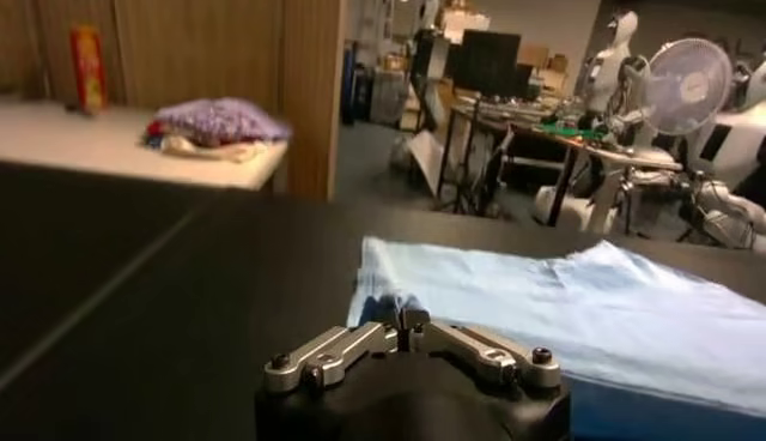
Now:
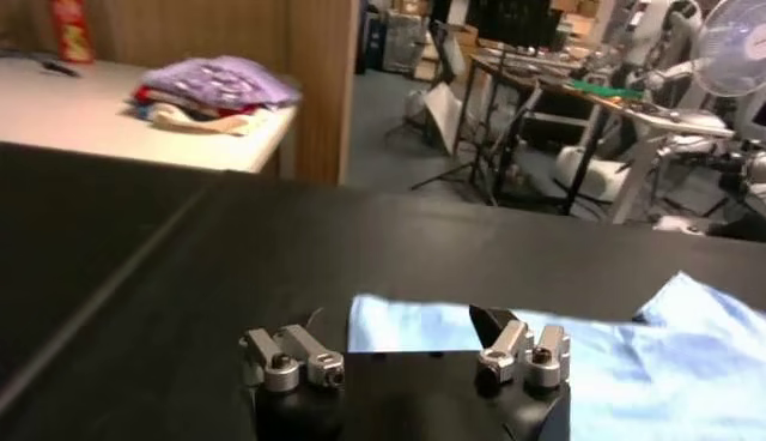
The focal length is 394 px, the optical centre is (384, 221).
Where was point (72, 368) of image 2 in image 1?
[114, 309]
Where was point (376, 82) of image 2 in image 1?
[363, 131]
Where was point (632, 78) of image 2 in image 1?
[596, 123]
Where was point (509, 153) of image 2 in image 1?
[489, 193]
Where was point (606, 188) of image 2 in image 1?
[581, 223]
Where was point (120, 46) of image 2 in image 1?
[131, 94]
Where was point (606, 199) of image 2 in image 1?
[580, 230]
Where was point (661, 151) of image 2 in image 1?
[625, 186]
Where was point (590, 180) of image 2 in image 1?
[565, 215]
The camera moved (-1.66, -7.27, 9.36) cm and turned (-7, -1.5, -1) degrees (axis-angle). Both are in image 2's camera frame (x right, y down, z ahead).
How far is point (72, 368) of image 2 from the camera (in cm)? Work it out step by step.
Same point in image 1: (114, 309)
Lens distortion: small
Corrected for the turn = (114, 309) rotated by (7, 1.5, 1) degrees = (133, 254)
Parallax in y = 254 − 368 = -114 px
Pixels from centre = 254 − 221 = 33 px
Depth = (focal length × move down − pixels from centre × move ahead) ÷ parallax = (394 × (-7.27) − 33 × 9.36) ÷ (-114) = (-2864.38 − 308.88) ÷ (-114) = -3173.26 ÷ (-114) = 27.8 cm
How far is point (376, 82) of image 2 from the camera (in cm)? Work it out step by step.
Same point in image 1: (363, 131)
Lens distortion: small
Corrected for the turn = (363, 131) rotated by (7, 1.5, 1) degrees = (375, 78)
Parallax in y = 78 − 82 = -4 px, too small to triangulate
Estimated depth ≈ 510.1 cm
